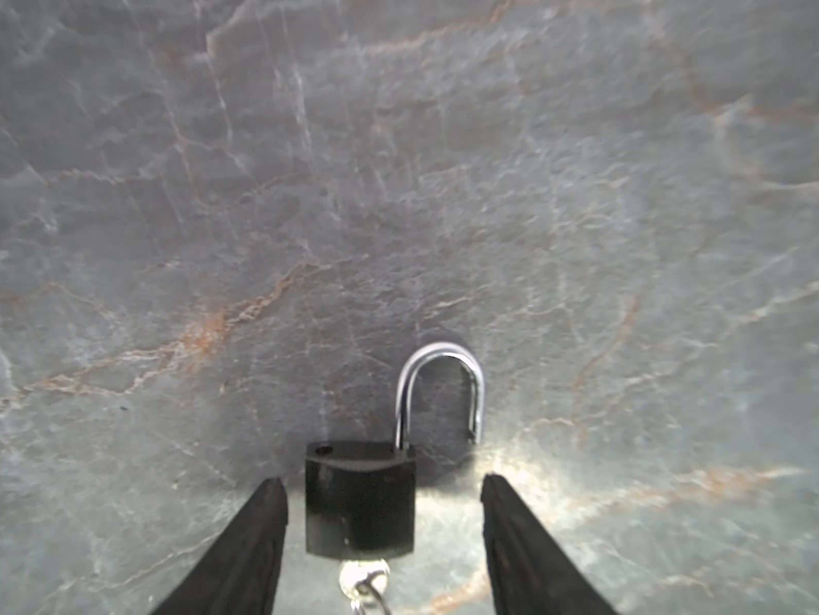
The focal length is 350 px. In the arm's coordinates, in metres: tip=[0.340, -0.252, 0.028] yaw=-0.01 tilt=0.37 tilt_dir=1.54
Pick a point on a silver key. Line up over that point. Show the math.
Silver key: pixel (364, 578)
Spot straight below the gripper: (373, 502)
Gap right in the picture ~ -0.003 m
Gap up in the picture ~ -0.035 m
Picture right, in the arm's axes = (cos(yaw), sin(yaw)) = (cos(-0.01), sin(-0.01)) = (1.000, -0.010)
Picture up, in the arm's axes = (-sin(yaw), cos(yaw)) = (0.010, 1.000)
Move = gap right * picture right + gap up * picture up = -0.003 * (1.000, -0.010) + (-0.035) * (0.010, 1.000) = (-0.003, -0.035) m
New position = tip + move = (0.340, -0.252) + (-0.003, -0.035) = (0.337, -0.287) m
Distance to move = sqrt((-0.003)**2 + (-0.035)**2) = 0.035 m
Lined up already (within 0.02 m)? 0.035 >= 0.02, so no
